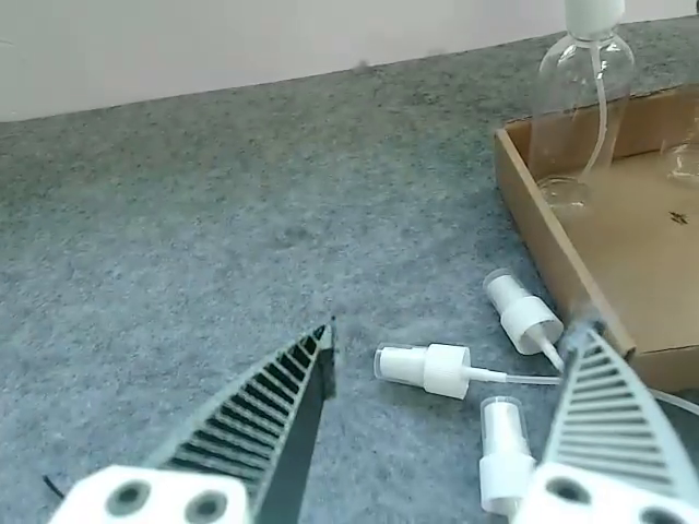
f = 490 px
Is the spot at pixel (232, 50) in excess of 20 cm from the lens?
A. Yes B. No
A. Yes
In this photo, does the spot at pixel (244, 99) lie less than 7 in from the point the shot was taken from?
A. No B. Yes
A. No
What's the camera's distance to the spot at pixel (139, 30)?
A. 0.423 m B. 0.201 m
A. 0.423 m
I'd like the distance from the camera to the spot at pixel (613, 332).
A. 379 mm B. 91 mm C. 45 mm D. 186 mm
D. 186 mm
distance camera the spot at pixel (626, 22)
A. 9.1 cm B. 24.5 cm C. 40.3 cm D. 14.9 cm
C. 40.3 cm
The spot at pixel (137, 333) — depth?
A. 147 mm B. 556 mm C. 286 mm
C. 286 mm
